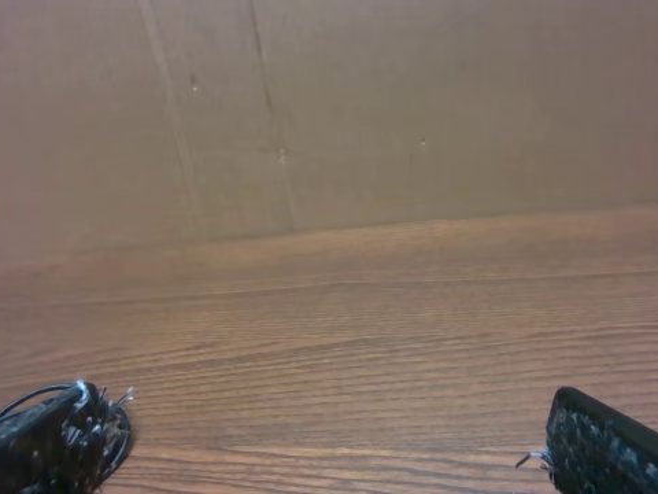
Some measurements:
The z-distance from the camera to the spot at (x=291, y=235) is 65.6 cm.
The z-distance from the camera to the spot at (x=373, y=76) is 55.5 cm.
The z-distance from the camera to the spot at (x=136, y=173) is 66.0 cm.
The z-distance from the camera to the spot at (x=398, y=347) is 39.2 cm.
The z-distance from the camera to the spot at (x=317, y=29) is 54.1 cm.
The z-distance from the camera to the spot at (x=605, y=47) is 50.5 cm.
